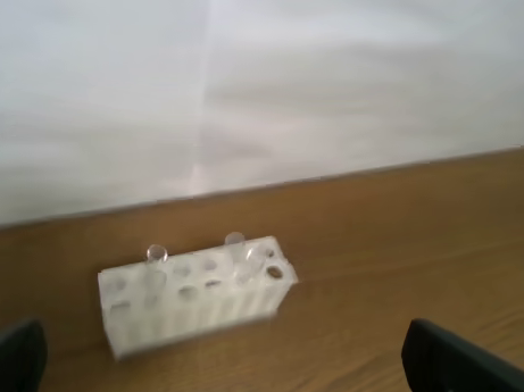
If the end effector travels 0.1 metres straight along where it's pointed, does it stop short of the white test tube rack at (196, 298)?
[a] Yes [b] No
a
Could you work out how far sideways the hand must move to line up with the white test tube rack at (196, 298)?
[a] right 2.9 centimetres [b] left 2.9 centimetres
b
